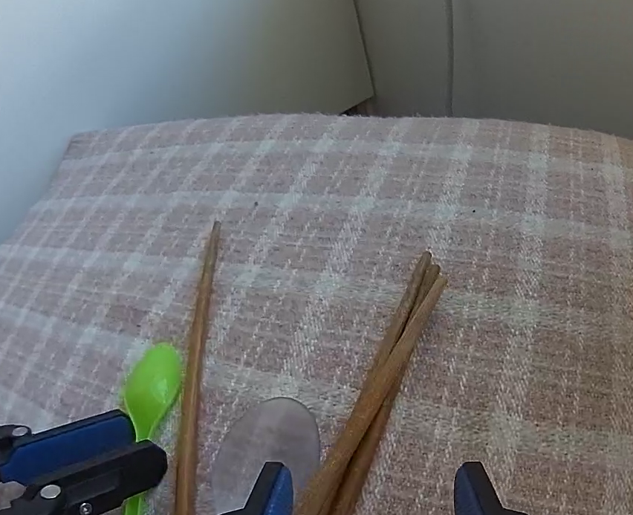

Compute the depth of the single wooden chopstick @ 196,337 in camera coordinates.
Approximately 7.3 in
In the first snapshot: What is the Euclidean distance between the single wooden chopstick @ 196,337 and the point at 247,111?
Approximately 14.3 in
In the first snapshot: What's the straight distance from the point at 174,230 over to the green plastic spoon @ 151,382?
Approximately 4.0 in
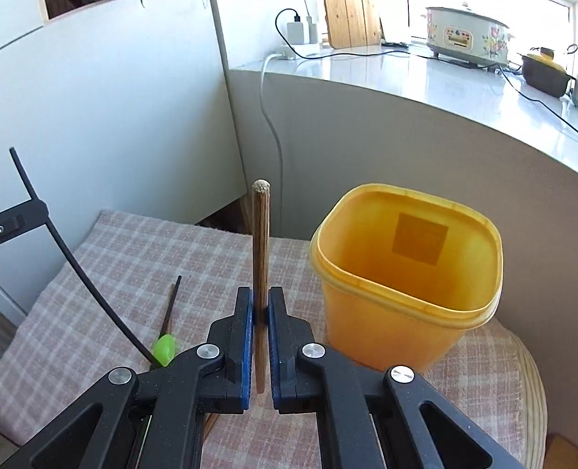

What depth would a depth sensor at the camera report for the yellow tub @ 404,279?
Approximately 11.2 in
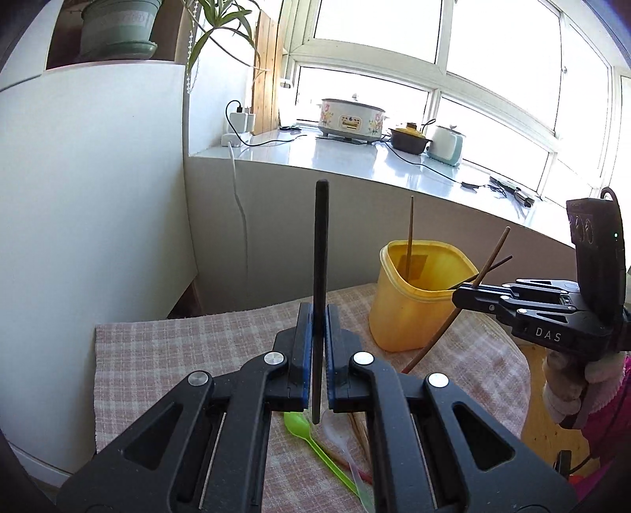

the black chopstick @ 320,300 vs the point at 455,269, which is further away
The point at 455,269
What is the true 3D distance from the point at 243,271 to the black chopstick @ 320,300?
Approximately 19.5 in
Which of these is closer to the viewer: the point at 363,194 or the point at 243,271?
The point at 363,194
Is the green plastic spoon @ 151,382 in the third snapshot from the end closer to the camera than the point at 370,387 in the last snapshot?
No
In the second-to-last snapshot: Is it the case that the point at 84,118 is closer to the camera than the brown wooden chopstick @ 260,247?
No
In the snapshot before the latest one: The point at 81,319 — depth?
Approximately 12.0 in
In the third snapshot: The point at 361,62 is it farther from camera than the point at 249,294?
Yes
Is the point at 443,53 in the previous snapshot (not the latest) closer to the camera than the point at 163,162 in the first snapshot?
No
